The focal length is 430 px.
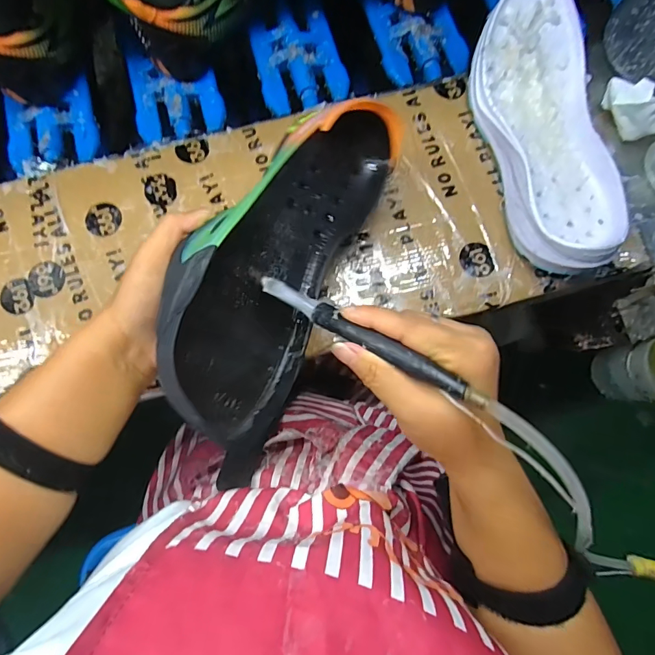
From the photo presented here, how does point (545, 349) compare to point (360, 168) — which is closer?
point (360, 168)

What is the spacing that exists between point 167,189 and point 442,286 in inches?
10.86

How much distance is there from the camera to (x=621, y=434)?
1283 mm

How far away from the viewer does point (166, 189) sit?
40.4cm

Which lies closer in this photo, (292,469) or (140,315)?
(140,315)

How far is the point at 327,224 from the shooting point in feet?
1.117

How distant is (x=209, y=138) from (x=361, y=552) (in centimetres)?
38.5

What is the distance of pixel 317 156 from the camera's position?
334 mm

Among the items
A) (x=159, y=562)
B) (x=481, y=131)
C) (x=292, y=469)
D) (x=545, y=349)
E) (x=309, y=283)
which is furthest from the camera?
(x=545, y=349)

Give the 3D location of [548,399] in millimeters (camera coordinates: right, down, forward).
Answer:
(618, 202, 1223)

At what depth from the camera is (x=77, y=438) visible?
262 millimetres

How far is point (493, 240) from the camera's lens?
1.326ft

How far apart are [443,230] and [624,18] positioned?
271mm

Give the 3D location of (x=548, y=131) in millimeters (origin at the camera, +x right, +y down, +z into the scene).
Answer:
(205, -182, 403)

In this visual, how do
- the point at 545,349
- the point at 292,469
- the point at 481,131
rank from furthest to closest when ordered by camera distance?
the point at 545,349 → the point at 481,131 → the point at 292,469

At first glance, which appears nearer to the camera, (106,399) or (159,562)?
(159,562)

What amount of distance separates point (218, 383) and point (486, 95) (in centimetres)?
35.5

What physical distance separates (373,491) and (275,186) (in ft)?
0.805

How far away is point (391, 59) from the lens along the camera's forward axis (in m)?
0.484

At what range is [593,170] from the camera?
1.274 feet

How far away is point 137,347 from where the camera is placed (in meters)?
0.276

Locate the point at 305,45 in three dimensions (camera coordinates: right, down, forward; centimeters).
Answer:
(-2.6, -31.8, 47.7)

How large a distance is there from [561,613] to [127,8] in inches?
22.26
